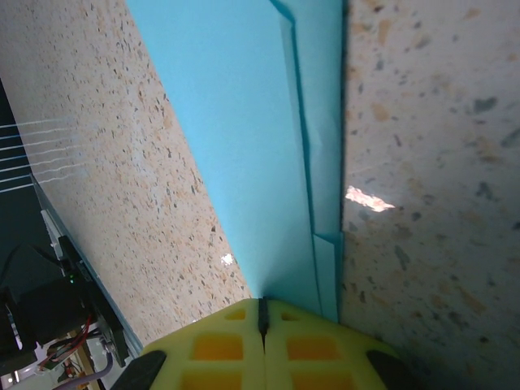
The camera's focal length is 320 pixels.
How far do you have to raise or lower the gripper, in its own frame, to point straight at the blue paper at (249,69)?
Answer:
up: 0.067 metres
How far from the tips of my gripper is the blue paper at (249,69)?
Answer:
0.067 metres
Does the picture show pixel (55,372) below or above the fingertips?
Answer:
below
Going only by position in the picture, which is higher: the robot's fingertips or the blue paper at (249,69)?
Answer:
the blue paper at (249,69)
